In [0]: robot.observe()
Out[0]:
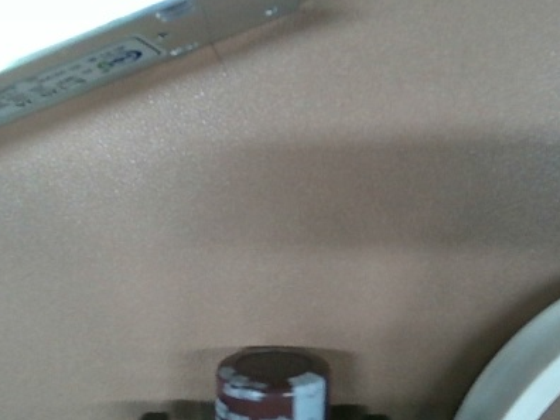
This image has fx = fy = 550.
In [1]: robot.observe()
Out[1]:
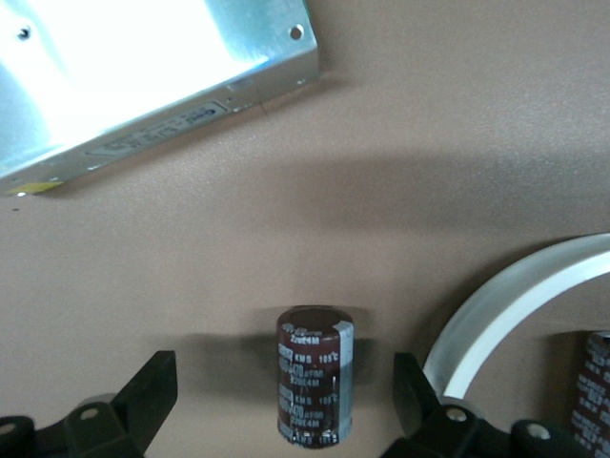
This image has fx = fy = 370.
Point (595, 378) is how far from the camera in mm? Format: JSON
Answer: {"estimate_mm": 142}
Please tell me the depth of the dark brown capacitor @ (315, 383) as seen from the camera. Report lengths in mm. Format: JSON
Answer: {"estimate_mm": 130}
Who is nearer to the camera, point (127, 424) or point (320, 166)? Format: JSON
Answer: {"estimate": "point (127, 424)"}
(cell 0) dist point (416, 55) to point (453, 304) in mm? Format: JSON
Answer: {"estimate_mm": 67}
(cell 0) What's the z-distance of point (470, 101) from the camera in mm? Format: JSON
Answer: {"estimate_mm": 143}
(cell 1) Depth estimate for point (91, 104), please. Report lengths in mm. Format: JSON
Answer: {"estimate_mm": 110}
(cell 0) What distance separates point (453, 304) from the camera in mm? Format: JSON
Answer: {"estimate_mm": 149}
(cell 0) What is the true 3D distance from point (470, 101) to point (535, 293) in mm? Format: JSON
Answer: {"estimate_mm": 55}
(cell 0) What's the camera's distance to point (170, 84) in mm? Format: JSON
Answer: {"estimate_mm": 149}
